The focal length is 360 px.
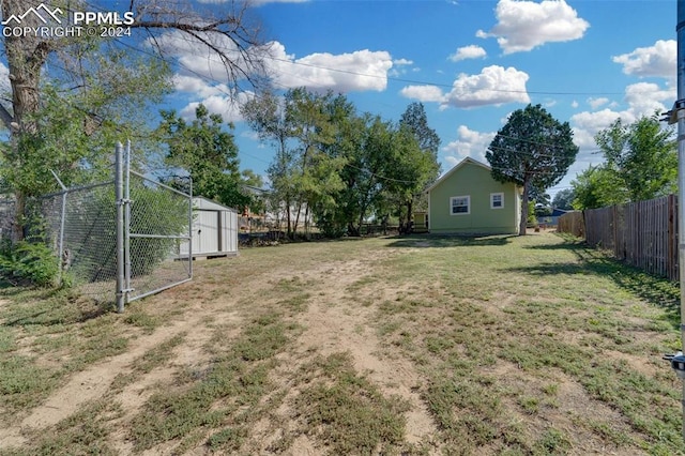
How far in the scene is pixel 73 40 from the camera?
7.14 meters

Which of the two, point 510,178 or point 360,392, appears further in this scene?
point 510,178

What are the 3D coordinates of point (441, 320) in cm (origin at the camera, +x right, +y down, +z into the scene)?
(112, 105, 405)

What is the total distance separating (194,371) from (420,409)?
1.90 meters

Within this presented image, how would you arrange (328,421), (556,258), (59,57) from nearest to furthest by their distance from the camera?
1. (328,421)
2. (59,57)
3. (556,258)

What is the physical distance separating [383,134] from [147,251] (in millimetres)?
18295

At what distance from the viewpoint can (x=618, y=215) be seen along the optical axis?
891 centimetres

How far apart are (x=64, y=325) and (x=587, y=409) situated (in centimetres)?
520

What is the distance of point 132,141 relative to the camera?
8125 mm

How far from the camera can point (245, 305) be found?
5.02m

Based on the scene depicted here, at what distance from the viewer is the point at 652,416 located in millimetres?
2213

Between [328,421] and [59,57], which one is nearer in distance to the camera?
[328,421]

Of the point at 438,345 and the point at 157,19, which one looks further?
the point at 157,19

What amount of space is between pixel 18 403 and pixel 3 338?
1689 mm

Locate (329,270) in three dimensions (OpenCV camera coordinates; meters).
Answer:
(-0.29, 0.92, 7.82)

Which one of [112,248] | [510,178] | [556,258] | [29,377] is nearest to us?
[29,377]

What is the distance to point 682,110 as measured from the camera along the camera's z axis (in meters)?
1.43

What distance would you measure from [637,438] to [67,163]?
8.53 m

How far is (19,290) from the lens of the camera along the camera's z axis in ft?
19.6

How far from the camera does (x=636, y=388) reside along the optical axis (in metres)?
2.53

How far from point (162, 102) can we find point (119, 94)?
46.6 inches

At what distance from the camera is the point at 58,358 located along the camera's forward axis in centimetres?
340

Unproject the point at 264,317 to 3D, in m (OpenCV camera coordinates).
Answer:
(-0.96, 1.11, 4.44)
